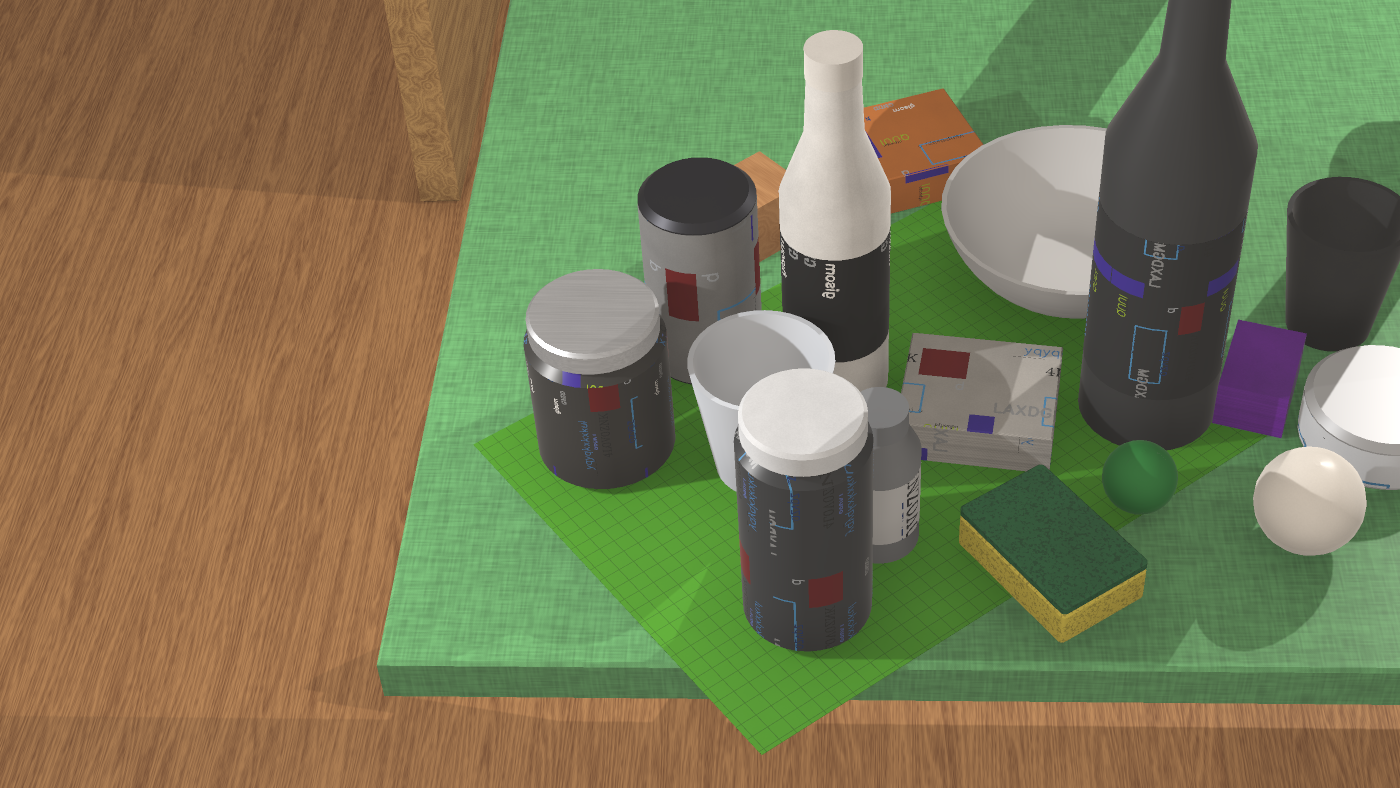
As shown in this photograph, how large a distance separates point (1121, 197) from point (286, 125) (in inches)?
66.02

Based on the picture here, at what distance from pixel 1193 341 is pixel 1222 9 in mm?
194

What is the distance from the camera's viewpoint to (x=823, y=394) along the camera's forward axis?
101.4 centimetres

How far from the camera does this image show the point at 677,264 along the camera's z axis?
1.164 meters

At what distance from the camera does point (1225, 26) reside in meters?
1.013

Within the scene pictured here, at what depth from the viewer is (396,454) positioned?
7.090 ft

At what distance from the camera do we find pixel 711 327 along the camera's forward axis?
1.151 metres

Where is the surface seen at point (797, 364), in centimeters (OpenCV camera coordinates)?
(5.4, -1.6, 116.7)

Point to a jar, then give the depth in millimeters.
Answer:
(599, 379), 1114 millimeters

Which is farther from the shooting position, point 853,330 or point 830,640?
point 853,330

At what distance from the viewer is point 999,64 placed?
1.442 metres

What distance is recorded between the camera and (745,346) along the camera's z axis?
1168 mm

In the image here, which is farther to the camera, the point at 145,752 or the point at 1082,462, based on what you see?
the point at 145,752

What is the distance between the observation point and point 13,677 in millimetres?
1978

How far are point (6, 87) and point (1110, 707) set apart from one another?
5.246ft

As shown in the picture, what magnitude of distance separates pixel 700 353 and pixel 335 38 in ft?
5.501

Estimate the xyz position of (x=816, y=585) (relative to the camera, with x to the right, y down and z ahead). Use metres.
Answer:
(0.057, 0.094, 1.044)
